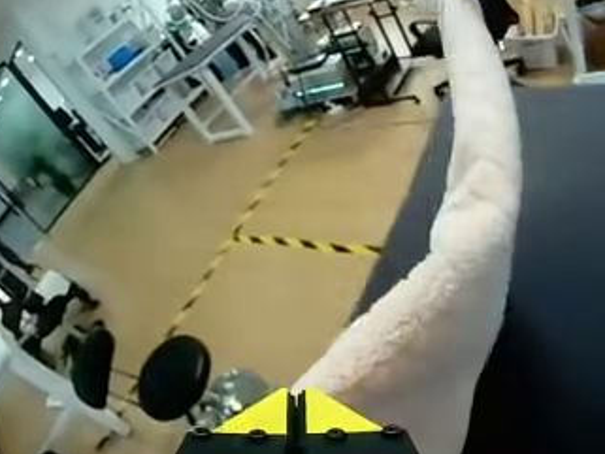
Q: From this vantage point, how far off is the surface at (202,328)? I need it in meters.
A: 1.753
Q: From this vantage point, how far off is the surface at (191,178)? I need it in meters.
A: 2.899
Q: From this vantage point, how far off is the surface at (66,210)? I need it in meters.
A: 4.106
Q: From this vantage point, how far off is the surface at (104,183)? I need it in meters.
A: 4.014
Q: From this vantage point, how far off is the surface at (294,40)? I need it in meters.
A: 2.531
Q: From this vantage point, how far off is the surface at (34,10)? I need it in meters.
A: 2.637
